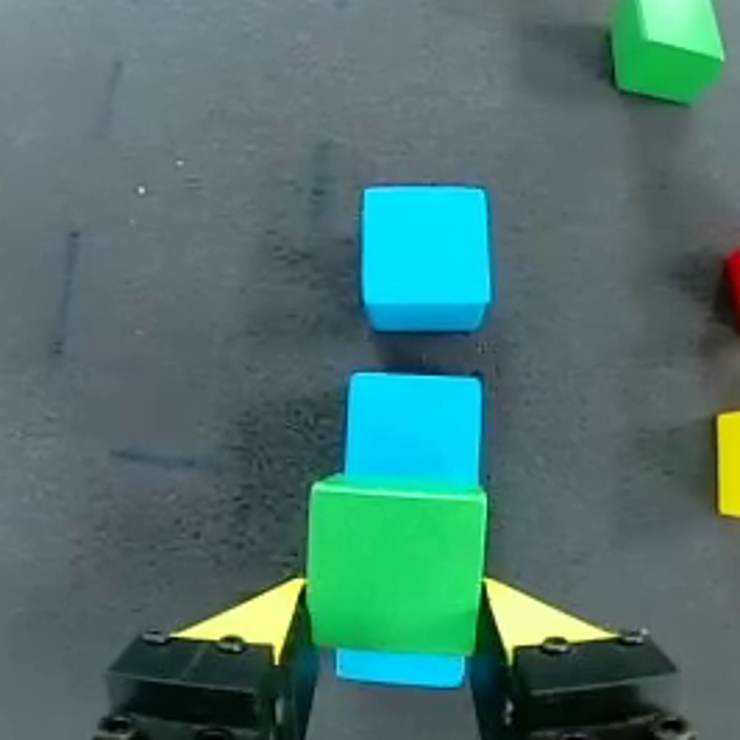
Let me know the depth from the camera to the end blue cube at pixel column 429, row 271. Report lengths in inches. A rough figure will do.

The range from the camera to the end blue cube at pixel column 429, row 271 is 5 in.

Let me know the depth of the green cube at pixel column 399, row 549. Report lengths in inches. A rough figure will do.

The range from the camera to the green cube at pixel column 399, row 549 is 4 in.

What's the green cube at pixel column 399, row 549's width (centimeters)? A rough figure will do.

The breadth of the green cube at pixel column 399, row 549 is about 3 cm.

